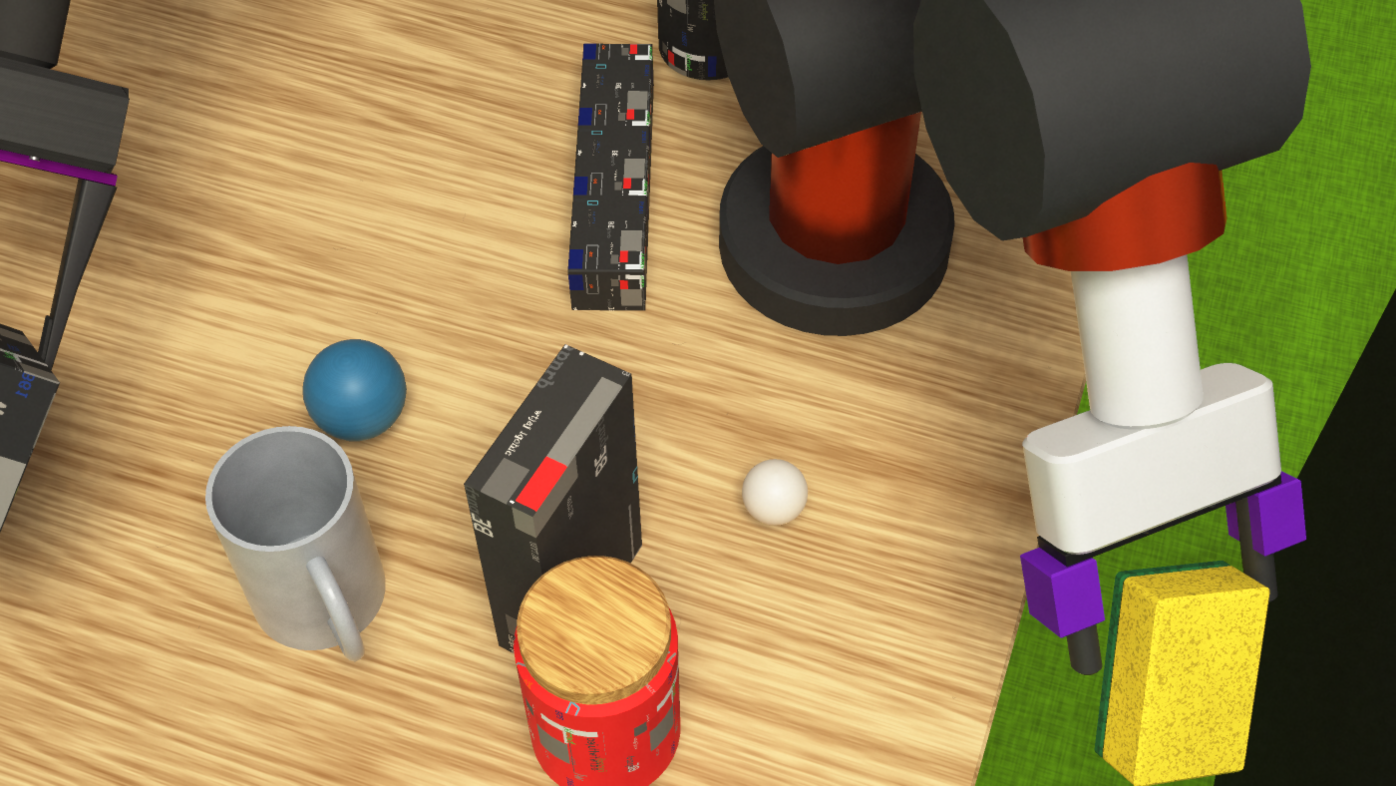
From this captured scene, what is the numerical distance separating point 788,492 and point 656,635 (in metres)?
0.172

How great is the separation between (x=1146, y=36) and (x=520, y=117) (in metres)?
0.564

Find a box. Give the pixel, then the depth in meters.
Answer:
[556, 482], 0.792 meters

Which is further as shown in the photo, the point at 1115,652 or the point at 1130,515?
the point at 1115,652

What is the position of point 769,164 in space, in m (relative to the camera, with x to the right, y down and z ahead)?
(0.043, -0.138, 1.069)

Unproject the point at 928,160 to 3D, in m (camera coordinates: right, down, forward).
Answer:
(0.146, -0.147, 1.117)

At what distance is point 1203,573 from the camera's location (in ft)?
2.637

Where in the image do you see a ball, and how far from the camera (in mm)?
(775, 492), 940 mm

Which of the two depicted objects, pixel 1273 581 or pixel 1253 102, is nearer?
pixel 1253 102

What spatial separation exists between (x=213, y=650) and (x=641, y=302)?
1.025ft

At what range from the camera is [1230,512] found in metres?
0.804

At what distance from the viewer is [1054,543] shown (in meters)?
0.757

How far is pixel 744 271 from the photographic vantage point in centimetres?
102.9

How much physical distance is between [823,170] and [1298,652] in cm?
69.1

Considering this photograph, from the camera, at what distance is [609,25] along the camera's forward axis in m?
1.187

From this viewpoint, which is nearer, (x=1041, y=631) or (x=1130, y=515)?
(x=1130, y=515)

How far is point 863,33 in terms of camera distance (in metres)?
0.875

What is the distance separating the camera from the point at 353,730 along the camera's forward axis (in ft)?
2.952

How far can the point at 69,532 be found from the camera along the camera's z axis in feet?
3.171
